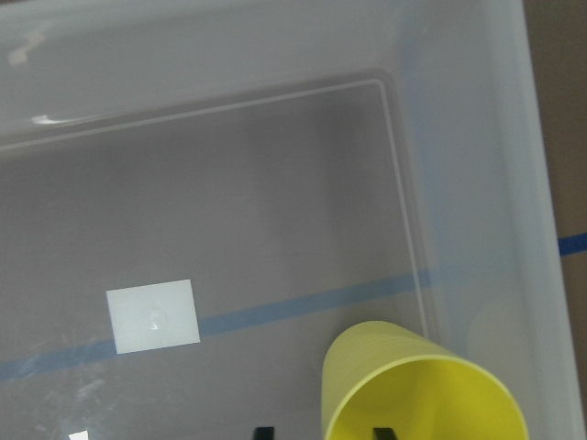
distance from camera to the spot at pixel <393, 57>?
~214 mm.

Can you tell how far the spot at pixel <522, 341> is from the camera?
~159 mm.

What is the depth value of the spot at pixel <126, 102>?
~213 mm.

what is distance between the spot at pixel <522, 341> and the spot at pixel <126, 102>
~206 mm.

How far from the camera would you say the spot at pixel <276, 280> is?
~232 mm.

